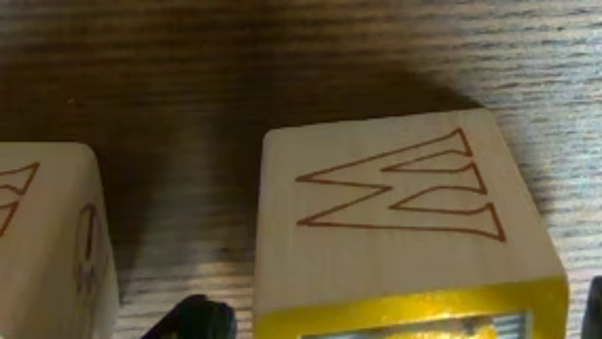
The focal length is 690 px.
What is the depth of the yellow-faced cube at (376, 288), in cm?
6.5
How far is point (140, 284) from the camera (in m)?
0.099
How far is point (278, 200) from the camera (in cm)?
7.5
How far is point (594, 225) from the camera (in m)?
0.103
